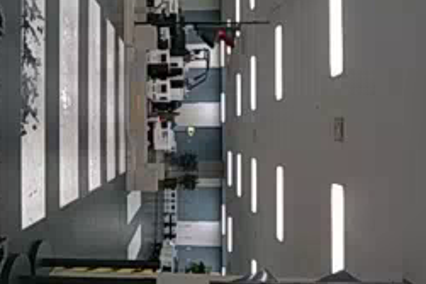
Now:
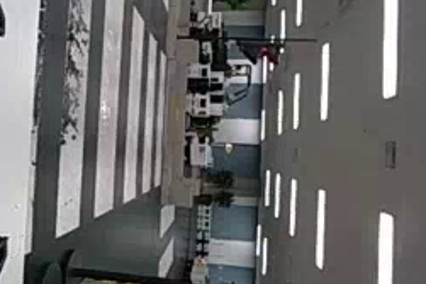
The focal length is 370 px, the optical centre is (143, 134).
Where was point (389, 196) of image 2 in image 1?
[340, 169]
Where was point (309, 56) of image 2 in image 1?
[263, 39]
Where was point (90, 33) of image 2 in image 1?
[46, 20]
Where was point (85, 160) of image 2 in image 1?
[48, 150]
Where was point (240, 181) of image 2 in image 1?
[203, 163]
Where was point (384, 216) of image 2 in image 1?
[335, 187]
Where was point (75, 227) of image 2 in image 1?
[41, 217]
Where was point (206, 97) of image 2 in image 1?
[166, 83]
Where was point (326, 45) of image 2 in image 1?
[279, 27]
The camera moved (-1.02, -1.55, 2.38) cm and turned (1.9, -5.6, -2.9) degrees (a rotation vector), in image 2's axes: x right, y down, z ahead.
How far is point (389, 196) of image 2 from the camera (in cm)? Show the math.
Same point in image 1: (340, 169)
Lens distortion: small
Without the rotation = (340, 169) rotated by (-1.9, 5.6, 2.9) degrees = (388, 195)
Shift in x = 388 - 389 = -1 px, too small to triangulate
Estimated depth ~ 360.5 cm
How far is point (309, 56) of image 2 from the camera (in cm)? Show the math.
Same point in image 1: (263, 39)
Lens distortion: small
Without the rotation = (263, 39) rotated by (-1.9, 5.6, 2.9) degrees = (308, 56)
Shift in x = 308 - 309 = -1 px, too small to triangulate
Estimated depth ~ 723.6 cm
